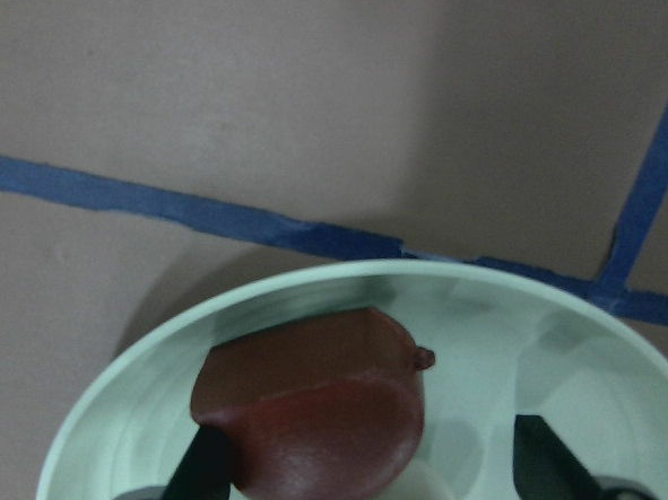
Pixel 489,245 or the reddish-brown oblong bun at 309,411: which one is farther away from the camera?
Pixel 489,245 is more distant.

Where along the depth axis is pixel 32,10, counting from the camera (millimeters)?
Looks like 124 mm.

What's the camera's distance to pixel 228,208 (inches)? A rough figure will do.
Somewhere near 6 in.

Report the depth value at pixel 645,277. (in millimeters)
Around 152 mm.

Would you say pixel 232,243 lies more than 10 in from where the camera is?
no

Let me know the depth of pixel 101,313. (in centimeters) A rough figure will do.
Somewhere near 15 cm.

